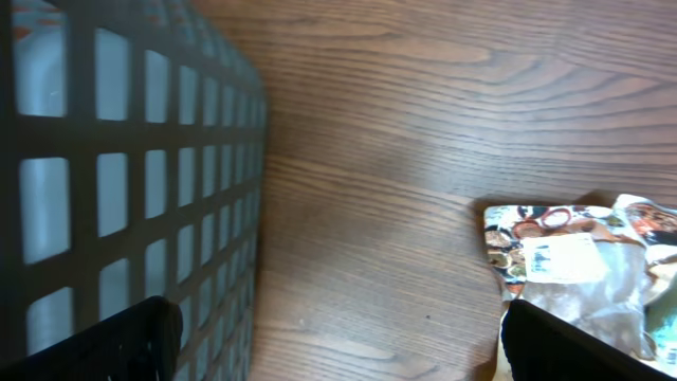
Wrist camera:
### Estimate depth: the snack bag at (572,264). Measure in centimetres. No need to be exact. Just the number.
25

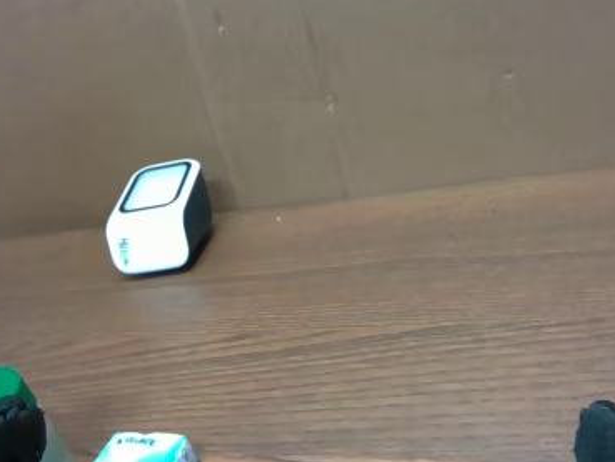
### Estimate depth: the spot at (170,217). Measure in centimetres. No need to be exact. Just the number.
56

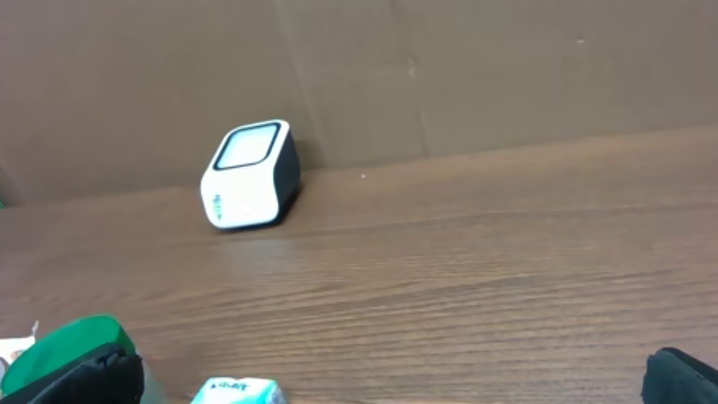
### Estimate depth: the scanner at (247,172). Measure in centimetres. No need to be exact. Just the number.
58

